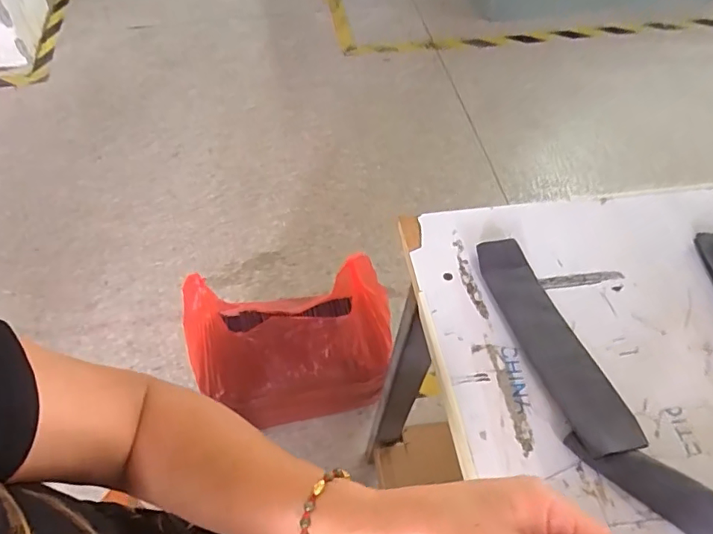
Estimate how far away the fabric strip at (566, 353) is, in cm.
39.3
